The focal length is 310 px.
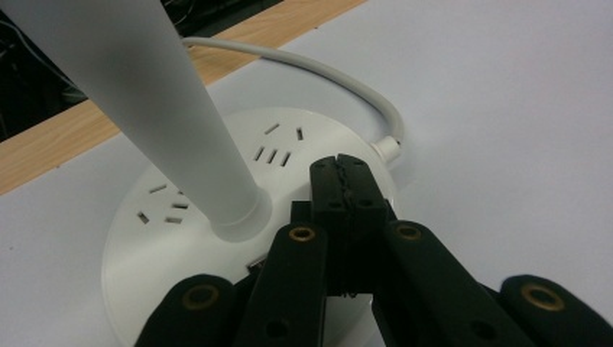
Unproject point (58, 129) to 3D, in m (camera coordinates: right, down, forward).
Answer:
(-0.200, -0.036, 0.250)

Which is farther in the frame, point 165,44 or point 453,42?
point 453,42

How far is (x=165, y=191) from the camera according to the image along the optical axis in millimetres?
132

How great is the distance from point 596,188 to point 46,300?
0.826ft

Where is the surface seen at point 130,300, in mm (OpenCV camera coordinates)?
(-62, 45, 110)

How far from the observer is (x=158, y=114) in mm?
68

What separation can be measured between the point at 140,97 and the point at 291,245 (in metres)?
0.04

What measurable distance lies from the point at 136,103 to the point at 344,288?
0.07 metres

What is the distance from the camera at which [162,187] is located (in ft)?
0.44

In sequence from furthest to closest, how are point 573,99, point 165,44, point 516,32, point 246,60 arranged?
point 246,60 > point 516,32 > point 573,99 > point 165,44

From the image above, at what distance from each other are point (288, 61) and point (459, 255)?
159 millimetres

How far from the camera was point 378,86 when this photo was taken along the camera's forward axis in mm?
187

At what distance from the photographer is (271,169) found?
0.13 metres

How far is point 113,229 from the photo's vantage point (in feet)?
0.42

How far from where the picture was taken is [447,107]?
168mm

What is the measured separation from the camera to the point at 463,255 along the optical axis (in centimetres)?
12.5

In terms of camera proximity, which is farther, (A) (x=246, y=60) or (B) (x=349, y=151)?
(A) (x=246, y=60)
